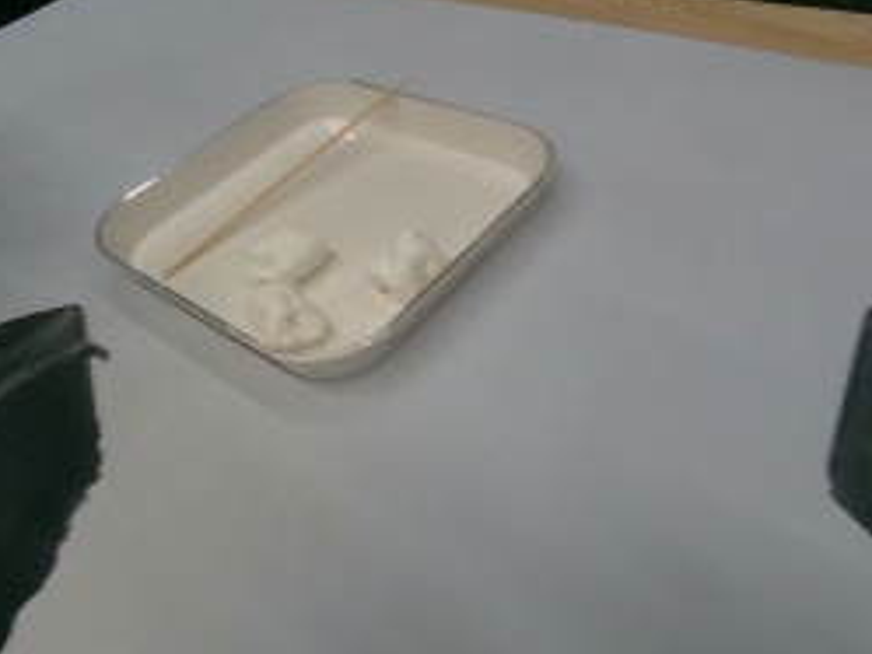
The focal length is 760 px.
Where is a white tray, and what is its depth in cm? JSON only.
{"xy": [439, 169], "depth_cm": 33.6}
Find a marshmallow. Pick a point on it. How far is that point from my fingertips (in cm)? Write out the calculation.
Where the fingertips would meet: pixel (444, 337), depth ≈ 11.2 cm
Marshmallow: pixel (288, 320), depth ≈ 26.6 cm
Forward = object depth − fingertip depth = 26.6 − 11.2 = 15.4 cm
Right of the fingertips ≈ -4.2 cm
Down from the fingertips ≈ 0.3 cm
Total distance = √(forward² + right² + down²) = √(15.4² + (-4.2)² + 0.3²) = 16.0 cm
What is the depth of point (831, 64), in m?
0.351
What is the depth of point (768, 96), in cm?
34.0
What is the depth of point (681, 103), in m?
0.347
